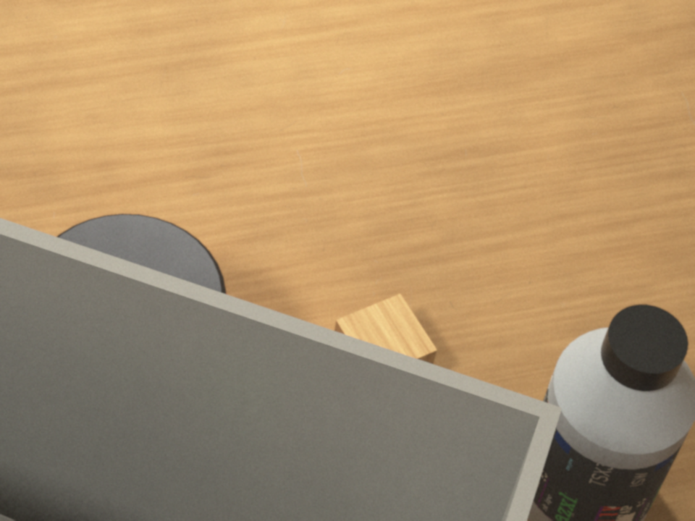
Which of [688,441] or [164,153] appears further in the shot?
[164,153]

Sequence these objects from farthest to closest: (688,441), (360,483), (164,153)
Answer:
(164,153) → (688,441) → (360,483)

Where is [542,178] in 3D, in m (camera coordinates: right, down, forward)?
(0.092, -0.039, 0.879)

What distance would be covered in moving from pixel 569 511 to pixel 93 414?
0.212m

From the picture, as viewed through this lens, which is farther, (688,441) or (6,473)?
(688,441)

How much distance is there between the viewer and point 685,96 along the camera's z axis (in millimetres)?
916

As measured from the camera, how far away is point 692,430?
0.809 m

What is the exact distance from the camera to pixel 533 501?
2.507 feet

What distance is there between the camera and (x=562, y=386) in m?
0.711

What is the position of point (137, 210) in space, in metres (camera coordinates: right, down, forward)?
(-0.095, -0.022, 0.846)

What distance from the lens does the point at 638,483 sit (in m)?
0.723

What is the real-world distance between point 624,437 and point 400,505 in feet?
0.392

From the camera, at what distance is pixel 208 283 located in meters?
0.713

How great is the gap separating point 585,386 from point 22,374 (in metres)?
0.211

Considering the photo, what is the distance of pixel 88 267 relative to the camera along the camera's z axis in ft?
1.853

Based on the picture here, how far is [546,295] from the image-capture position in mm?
841

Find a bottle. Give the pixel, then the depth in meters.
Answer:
(617,418), 0.697 meters

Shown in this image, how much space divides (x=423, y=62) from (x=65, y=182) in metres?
0.187
